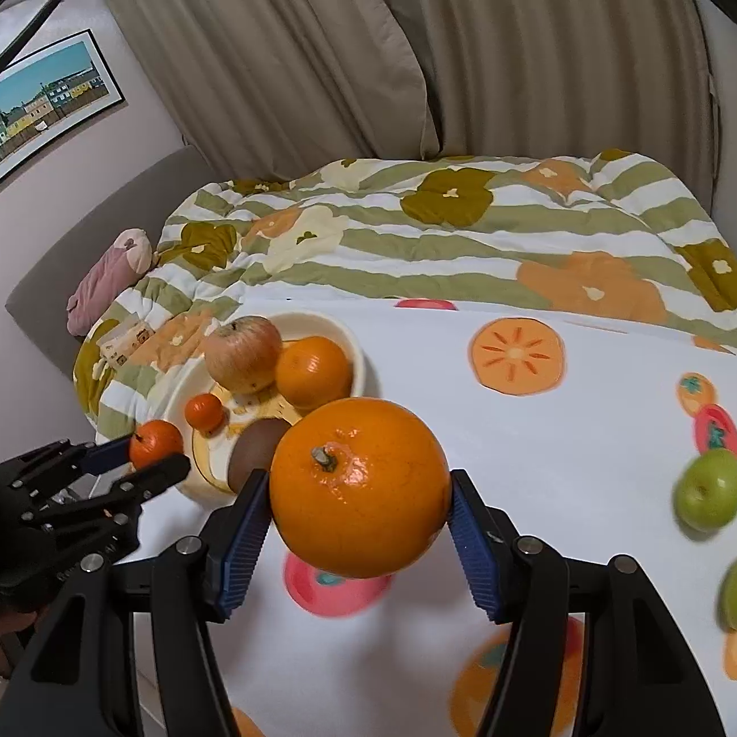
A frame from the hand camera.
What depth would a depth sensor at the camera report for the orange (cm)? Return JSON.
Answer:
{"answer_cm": 8.9}
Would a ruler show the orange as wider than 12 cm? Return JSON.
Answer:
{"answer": false}
